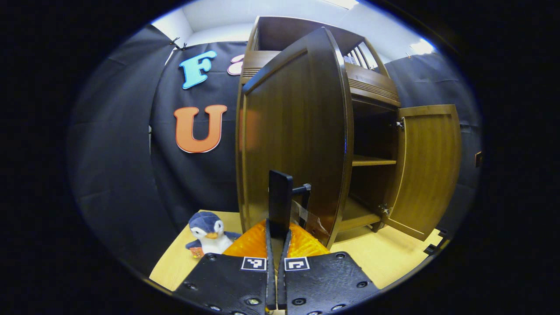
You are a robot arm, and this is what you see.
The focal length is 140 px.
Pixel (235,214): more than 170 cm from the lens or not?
no
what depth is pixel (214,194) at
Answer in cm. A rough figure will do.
72 cm, roughly.
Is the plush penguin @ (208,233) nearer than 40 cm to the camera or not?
yes
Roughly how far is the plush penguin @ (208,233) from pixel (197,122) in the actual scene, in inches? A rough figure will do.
Somewhere around 25 in.
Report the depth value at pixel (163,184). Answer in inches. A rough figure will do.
I'd say 24 in.
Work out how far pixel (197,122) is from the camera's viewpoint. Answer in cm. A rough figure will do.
About 64 cm.
